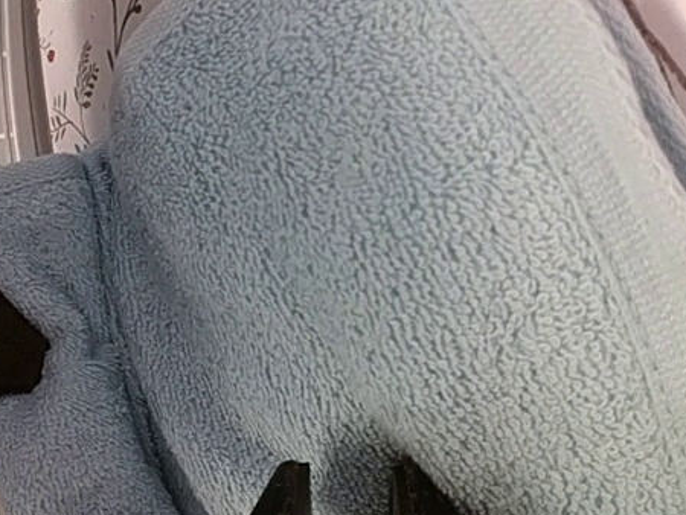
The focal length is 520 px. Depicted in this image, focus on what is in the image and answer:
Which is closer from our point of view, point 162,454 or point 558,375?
point 558,375

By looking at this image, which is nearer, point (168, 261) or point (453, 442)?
point (453, 442)

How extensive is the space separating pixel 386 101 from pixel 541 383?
0.05m

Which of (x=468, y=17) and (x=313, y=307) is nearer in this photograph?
(x=468, y=17)

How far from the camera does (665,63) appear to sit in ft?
0.20

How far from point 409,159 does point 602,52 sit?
0.03 metres

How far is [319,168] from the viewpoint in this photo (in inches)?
3.38

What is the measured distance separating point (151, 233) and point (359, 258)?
0.195 feet

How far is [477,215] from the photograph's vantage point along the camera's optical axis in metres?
0.07

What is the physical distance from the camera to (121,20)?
0.475ft

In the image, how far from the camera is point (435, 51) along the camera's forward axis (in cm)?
7.0

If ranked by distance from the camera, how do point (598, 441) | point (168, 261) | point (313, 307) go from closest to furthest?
point (598, 441) < point (313, 307) < point (168, 261)

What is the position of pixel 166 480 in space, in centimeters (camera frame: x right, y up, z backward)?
(-4.9, -6.3, -13.1)

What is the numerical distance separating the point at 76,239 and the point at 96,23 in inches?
3.23

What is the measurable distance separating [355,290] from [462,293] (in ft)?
0.06

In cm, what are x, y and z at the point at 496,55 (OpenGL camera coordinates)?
(2.1, 2.8, -6.6)

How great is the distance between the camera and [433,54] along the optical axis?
0.230ft

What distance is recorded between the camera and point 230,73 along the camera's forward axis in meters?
0.09

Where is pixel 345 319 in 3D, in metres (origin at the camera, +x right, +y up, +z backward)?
(0.000, -0.011, -0.089)

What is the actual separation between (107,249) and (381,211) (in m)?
0.09

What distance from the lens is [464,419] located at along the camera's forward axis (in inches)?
3.09

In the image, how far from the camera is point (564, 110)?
6.3cm

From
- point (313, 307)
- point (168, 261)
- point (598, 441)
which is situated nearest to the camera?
point (598, 441)
